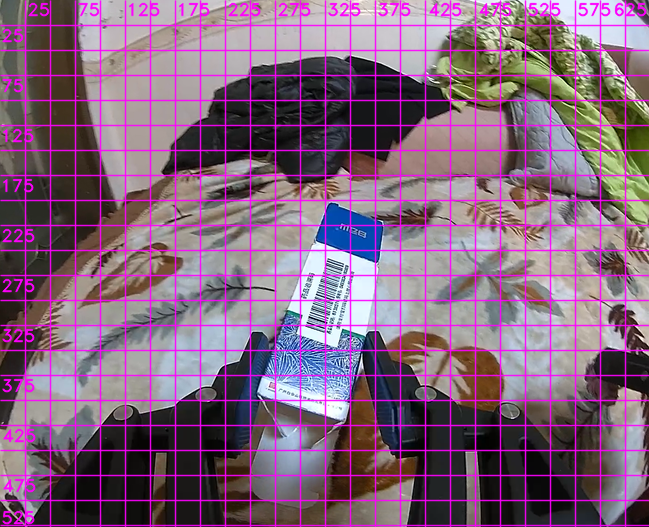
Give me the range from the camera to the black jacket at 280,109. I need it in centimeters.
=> In this image, the depth of the black jacket at 280,109 is roughly 59.3 cm.
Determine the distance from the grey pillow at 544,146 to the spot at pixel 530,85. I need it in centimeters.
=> Straight-line distance, the grey pillow at 544,146 to the spot at pixel 530,85: 21.9 cm.
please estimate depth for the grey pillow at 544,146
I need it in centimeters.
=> The distance between the camera and the grey pillow at 544,146 comes out to 49.5 cm.
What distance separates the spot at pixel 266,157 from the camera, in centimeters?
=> The spot at pixel 266,157 lies at roughly 63.2 cm from the camera.
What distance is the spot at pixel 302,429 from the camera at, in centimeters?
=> In camera coordinates, the spot at pixel 302,429 has a depth of 10.4 cm.
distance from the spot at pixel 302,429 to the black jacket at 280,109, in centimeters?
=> Between the spot at pixel 302,429 and the black jacket at 280,109, the distance is 65.6 cm.
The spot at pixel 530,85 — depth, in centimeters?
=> The spot at pixel 530,85 appears at a camera distance of 52.3 cm.
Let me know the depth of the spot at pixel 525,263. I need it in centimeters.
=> The spot at pixel 525,263 appears at a camera distance of 31.1 cm.
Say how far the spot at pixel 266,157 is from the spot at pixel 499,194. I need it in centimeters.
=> The segment joining the spot at pixel 266,157 and the spot at pixel 499,194 has a length of 52.8 cm.
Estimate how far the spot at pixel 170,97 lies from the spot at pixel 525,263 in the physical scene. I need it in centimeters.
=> The 3D distance between the spot at pixel 525,263 and the spot at pixel 170,97 comes to 110.1 cm.
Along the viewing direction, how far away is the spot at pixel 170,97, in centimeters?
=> The depth at the spot at pixel 170,97 is 78.2 cm.
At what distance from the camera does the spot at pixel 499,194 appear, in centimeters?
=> The spot at pixel 499,194 has a depth from the camera of 51.2 cm.
